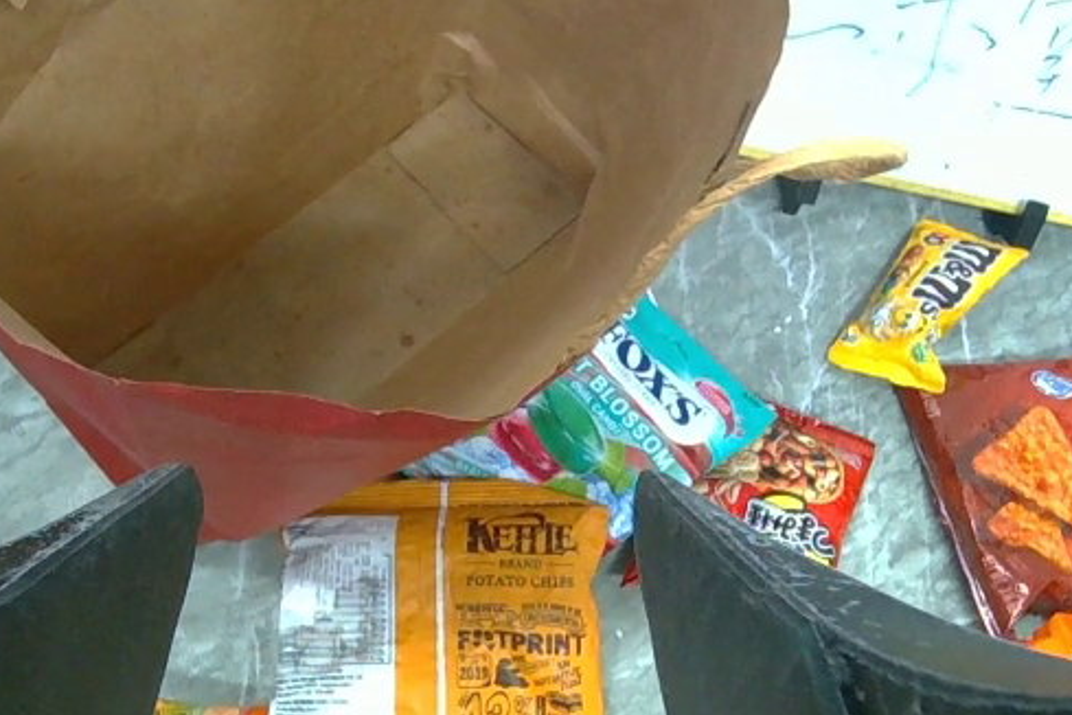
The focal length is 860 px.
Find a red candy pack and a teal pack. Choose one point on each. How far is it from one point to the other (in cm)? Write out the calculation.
Red candy pack: pixel (792, 485), depth ~ 45.8 cm
Teal pack: pixel (647, 402), depth ~ 46.2 cm
Offset across the image ~ 8.9 cm
Depth offset = 46.2 - 45.8 = 0.4 cm
Total distance = sqrt(offset across the image**2 + depth offset**2) = sqrt(8.9**2 + 0.4**2) = 8.9 cm
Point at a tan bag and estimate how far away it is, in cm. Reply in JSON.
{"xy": [321, 141], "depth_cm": 47.7}
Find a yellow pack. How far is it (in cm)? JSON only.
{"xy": [943, 270], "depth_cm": 51.3}
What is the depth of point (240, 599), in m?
0.441
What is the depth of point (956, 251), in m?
0.524
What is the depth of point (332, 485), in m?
0.275
